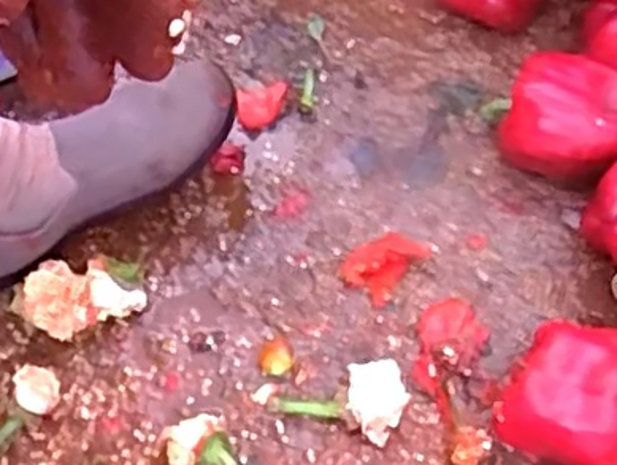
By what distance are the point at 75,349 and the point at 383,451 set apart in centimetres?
22.0

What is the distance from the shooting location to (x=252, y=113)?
0.713m

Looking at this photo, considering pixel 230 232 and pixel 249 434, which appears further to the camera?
pixel 230 232

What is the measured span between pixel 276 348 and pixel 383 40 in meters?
0.270

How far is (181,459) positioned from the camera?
0.584 m

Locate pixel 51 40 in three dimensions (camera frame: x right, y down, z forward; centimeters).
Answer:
(-7.1, -5.3, 25.9)

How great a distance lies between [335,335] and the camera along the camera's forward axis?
641 millimetres

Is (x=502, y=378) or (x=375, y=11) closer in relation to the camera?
(x=502, y=378)

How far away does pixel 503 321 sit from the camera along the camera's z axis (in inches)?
25.28

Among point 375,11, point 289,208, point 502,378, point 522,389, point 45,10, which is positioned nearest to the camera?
point 45,10

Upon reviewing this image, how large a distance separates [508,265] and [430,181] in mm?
84

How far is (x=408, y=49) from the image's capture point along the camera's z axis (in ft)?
2.450

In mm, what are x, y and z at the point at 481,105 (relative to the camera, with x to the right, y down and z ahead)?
(129, -95, 716)

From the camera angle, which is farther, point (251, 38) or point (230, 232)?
point (251, 38)

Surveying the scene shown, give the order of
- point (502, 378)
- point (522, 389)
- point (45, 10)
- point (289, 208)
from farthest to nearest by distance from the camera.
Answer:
point (289, 208)
point (502, 378)
point (522, 389)
point (45, 10)

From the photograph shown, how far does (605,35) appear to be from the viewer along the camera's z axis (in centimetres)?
66.4

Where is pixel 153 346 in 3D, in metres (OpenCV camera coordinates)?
(-0.106, 0.078, 0.641)

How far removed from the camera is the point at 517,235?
0.668 meters

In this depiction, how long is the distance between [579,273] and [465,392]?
12.0 centimetres

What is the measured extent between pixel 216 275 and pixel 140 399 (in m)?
0.101

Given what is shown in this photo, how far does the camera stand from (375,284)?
649mm

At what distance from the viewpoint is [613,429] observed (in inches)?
21.17

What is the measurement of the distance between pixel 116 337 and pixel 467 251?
0.824 feet
